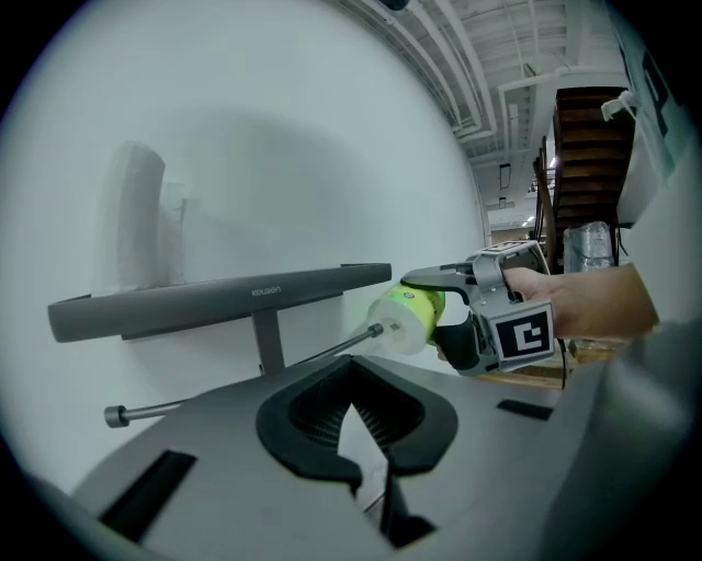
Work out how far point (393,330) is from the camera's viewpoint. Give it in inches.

~8.6 in

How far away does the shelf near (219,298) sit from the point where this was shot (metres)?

~0.076 m

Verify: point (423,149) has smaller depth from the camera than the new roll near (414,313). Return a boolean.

false

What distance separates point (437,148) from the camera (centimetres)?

~66.1 cm

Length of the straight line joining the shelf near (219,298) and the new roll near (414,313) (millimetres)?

~190 mm

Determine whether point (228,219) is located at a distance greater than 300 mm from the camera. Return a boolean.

false

